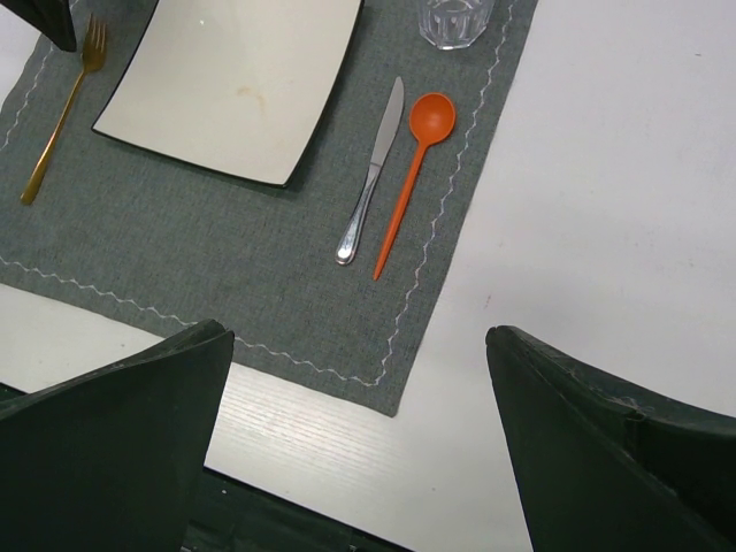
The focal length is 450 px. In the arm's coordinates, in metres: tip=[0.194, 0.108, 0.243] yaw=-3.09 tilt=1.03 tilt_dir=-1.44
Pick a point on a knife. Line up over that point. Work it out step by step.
Knife: pixel (395, 108)
Where the gripper would land: (396, 339)
Gap right in the image ≈ 0.000 m
Gap up in the image ≈ 0.213 m
Image right, in the arm's axes = (cos(yaw), sin(yaw)) = (cos(-3.09), sin(-3.09)) = (-0.999, -0.052)
Image up, in the arm's axes = (-sin(yaw), cos(yaw)) = (0.052, -0.999)
Move = gap right · image right + gap up · image up = 0.000 · (-0.999, -0.052) + 0.213 · (0.052, -0.999) = (0.011, -0.213) m
New position = tip + move = (0.194, 0.108) + (0.011, -0.213) = (0.205, -0.105) m
Length of the move = √(0.011² + (-0.213)²) = 0.213 m
Lined up to begin with (within 0.02 m)? 0.213 ≥ 0.02, so no
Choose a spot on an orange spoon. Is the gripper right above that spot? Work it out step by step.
Orange spoon: pixel (432, 112)
Where the gripper would land: (396, 339)
Gap right in the image ≈ 0.034 m
Gap up in the image ≈ 0.202 m
Image right, in the arm's axes = (cos(yaw), sin(yaw)) = (cos(-3.09), sin(-3.09)) = (-0.999, -0.052)
Image up, in the arm's axes = (-sin(yaw), cos(yaw)) = (0.052, -0.999)
Move = gap right · image right + gap up · image up = 0.034 · (-0.999, -0.052) + 0.202 · (0.052, -0.999) = (-0.023, -0.204) m
New position = tip + move = (0.194, 0.108) + (-0.023, -0.204) = (0.171, -0.096) m
Length of the move = √((-0.023)² + (-0.204)²) = 0.205 m
Lined up (within 0.02 m)? 0.205 ≥ 0.02, so no
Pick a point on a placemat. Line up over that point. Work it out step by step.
Placemat: pixel (146, 240)
Where the gripper would land: (396, 339)
Gap right in the image ≈ -0.238 m
Gap up in the image ≈ 0.090 m
Image right, in the arm's axes = (cos(yaw), sin(yaw)) = (cos(-3.09), sin(-3.09)) = (-0.999, -0.052)
Image up, in the arm's axes = (-sin(yaw), cos(yaw)) = (0.052, -0.999)
Move = gap right · image right + gap up · image up = -0.238 · (-0.999, -0.052) + 0.090 · (0.052, -0.999) = (0.242, -0.078) m
New position = tip + move = (0.194, 0.108) + (0.242, -0.078) = (0.436, 0.030) m
Length of the move = √(0.242² + (-0.078)²) = 0.254 m
Lined up to begin with (within 0.02 m)? 0.254 ≥ 0.02, so no
